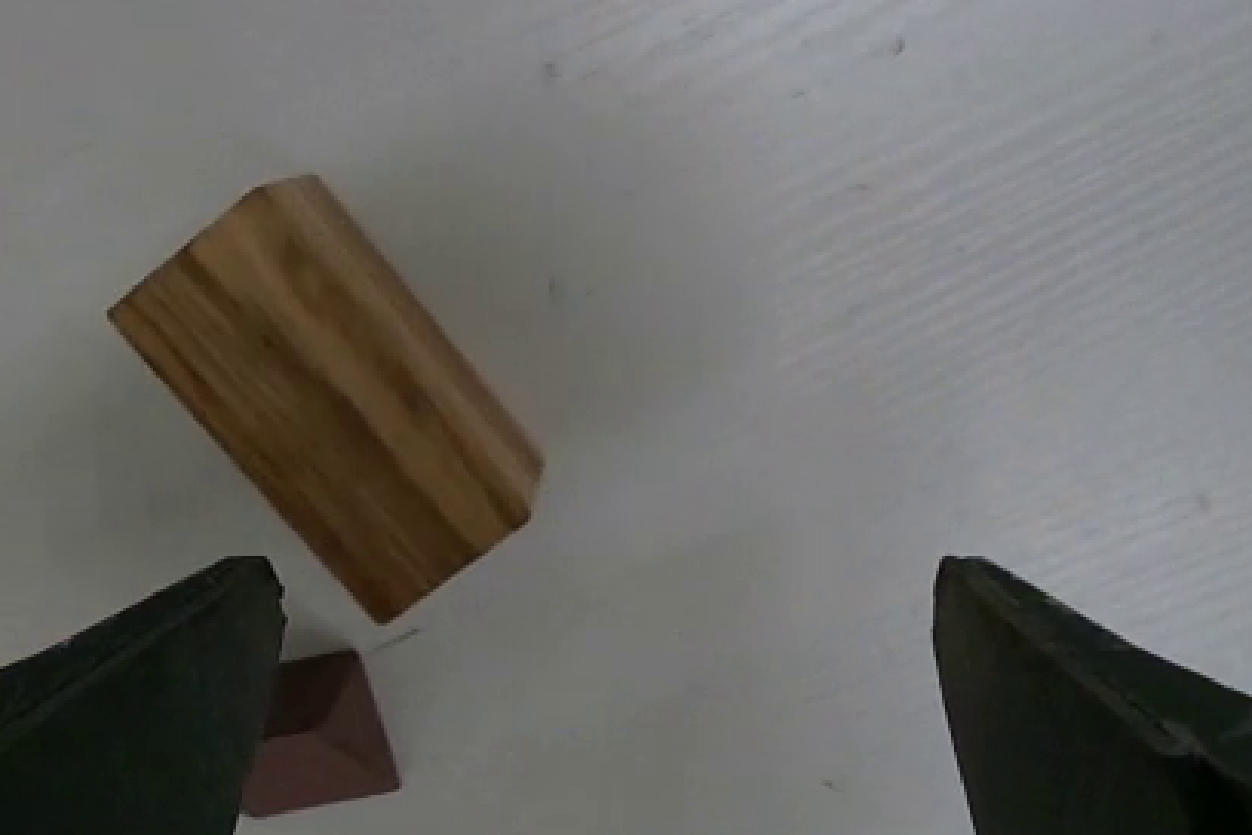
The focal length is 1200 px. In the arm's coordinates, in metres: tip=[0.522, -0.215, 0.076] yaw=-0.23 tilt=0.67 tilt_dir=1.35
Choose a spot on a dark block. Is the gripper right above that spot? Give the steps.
Dark block: pixel (323, 753)
Spot straight below the gripper: (611, 479)
Offset right in the picture ≈ -0.046 m
Offset up in the picture ≈ -0.043 m
Picture right, in the arm's axes = (cos(yaw), sin(yaw)) = (cos(-0.23), sin(-0.23)) = (0.974, -0.228)
Picture up, in the arm's axes = (-sin(yaw), cos(yaw)) = (0.228, 0.974)
Move = offset right × picture right + offset up × picture up = -0.046 × (0.974, -0.228) + (-0.043) × (0.228, 0.974) = (-0.055, -0.031) m
New position = tip + move = (0.522, -0.215) + (-0.055, -0.031) = (0.467, -0.246) m
Distance to move = √((-0.055)² + (-0.031)²) = 0.063 m
Lined up (within 0.02 m)? 0.063 ≥ 0.02, so no
